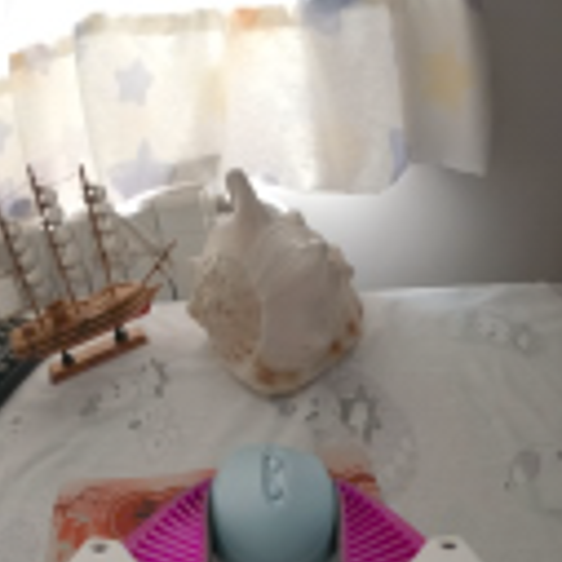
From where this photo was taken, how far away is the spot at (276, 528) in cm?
approx. 10.0 centimeters
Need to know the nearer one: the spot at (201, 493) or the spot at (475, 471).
the spot at (201, 493)
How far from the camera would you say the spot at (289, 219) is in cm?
approx. 37.9 centimeters
